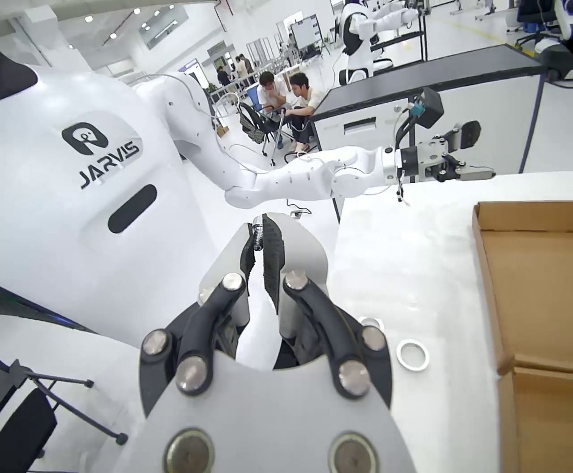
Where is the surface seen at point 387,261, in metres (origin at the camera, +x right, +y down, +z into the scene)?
(0.259, 0.073, 0.486)

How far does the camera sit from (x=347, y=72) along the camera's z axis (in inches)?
58.83

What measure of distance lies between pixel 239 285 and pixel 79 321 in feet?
0.799

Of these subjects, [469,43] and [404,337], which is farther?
[469,43]

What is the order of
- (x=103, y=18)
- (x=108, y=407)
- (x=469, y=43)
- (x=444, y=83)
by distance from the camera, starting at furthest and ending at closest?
(x=103, y=18) → (x=469, y=43) → (x=108, y=407) → (x=444, y=83)

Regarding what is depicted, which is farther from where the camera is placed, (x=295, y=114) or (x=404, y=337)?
(x=295, y=114)

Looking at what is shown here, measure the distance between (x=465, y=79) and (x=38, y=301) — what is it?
100.7cm

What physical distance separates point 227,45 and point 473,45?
4.822 meters

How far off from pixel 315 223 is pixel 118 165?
5.236 feet

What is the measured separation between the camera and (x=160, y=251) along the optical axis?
0.889 feet

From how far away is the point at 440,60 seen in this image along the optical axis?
0.713 m

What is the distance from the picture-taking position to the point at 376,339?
0.068 m

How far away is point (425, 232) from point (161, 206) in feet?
1.829

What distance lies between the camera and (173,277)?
29.2 centimetres

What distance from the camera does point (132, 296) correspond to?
249 millimetres

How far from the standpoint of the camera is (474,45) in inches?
100.73

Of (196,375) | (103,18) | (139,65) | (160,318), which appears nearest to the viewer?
(196,375)

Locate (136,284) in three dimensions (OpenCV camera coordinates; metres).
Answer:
(-0.163, 0.064, 0.250)

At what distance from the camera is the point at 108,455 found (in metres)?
1.042

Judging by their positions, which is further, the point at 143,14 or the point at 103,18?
the point at 143,14

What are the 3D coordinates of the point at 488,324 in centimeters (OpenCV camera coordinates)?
(35.6, 15.8, 32.6)

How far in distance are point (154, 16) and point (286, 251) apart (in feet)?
22.514

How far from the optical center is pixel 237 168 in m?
0.531
